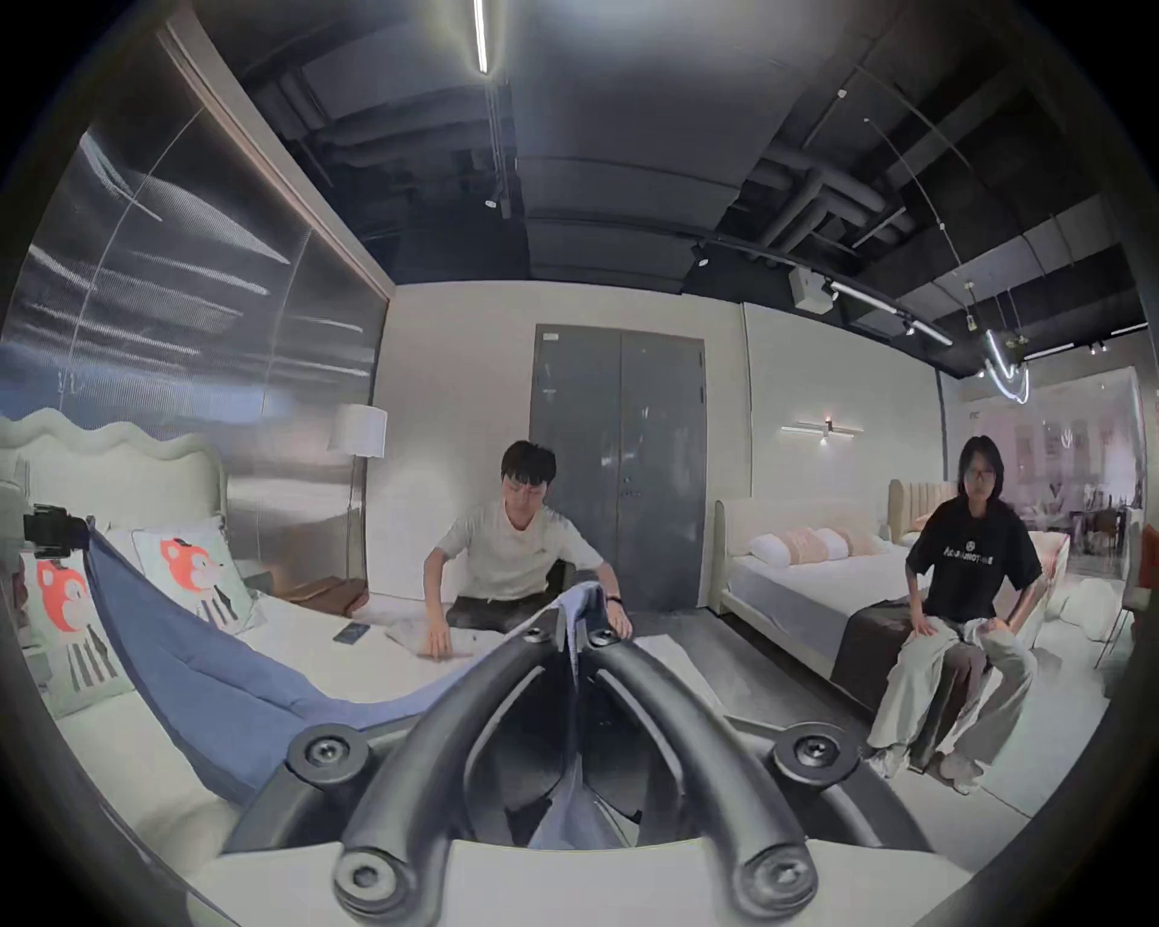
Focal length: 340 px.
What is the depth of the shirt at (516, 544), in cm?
145.1
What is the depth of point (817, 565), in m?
1.997
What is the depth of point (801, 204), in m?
1.928
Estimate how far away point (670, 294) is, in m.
2.775
